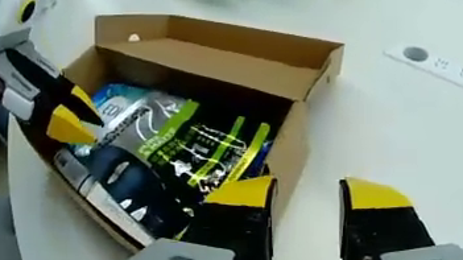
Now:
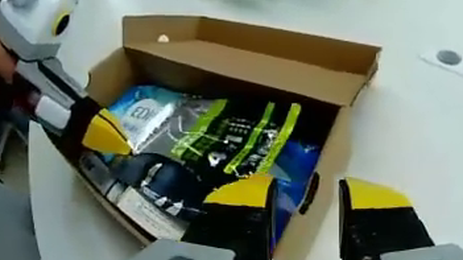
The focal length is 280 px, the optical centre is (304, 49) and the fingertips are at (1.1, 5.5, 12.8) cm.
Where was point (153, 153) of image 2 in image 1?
[121, 148]
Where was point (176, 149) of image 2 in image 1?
[143, 150]
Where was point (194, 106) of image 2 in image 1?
[165, 104]
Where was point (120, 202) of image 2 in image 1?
[90, 197]
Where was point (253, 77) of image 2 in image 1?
[216, 74]
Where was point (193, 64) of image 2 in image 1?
[160, 62]
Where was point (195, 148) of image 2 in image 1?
[163, 152]
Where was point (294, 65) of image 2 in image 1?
[258, 62]
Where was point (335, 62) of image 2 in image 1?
[298, 59]
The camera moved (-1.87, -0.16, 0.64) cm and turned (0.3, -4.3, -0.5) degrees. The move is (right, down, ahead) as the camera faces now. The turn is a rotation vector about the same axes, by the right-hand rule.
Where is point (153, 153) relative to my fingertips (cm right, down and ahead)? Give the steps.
Match in image 1: (121, 148)
Lens distortion: too large to triangulate
Estimated depth: about 19.5 cm
Right of the camera: about -12.4 cm
Down from the camera: about 8.6 cm
From the fingertips = (right, down, depth) - fingertips = (-12.4, 8.6, 19.5) - (1.1, 5.5, 12.8) = (-13.5, 3.1, 6.7) cm
Between the fingers? no
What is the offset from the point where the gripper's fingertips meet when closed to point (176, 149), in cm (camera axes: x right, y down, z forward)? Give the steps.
Match in image 1: (143, 150)
Lens distortion: too large to triangulate
Estimated depth: about 19.7 cm
Right of the camera: about -10.3 cm
Down from the camera: about 8.1 cm
From the fingertips = (right, down, depth) - fingertips = (-10.3, 8.1, 19.7) - (1.1, 5.5, 12.8) = (-11.4, 2.6, 6.9) cm
Between the fingers? no
